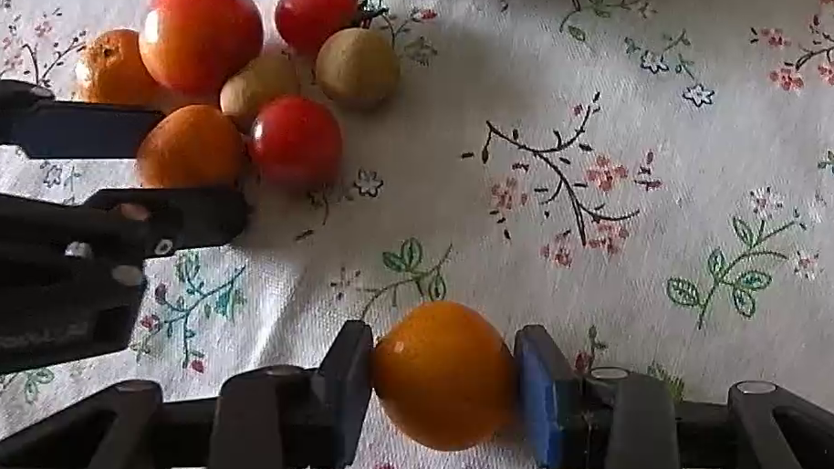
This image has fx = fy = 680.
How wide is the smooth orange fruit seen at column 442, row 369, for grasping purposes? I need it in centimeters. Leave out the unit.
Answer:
2.9
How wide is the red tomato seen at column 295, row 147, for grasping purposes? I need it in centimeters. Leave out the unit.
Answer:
2.7
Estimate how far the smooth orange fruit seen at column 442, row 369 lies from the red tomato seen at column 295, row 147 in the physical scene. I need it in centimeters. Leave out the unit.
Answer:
9.0
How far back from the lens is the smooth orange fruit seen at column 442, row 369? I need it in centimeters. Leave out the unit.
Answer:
12.5
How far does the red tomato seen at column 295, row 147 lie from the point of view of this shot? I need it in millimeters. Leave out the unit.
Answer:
191
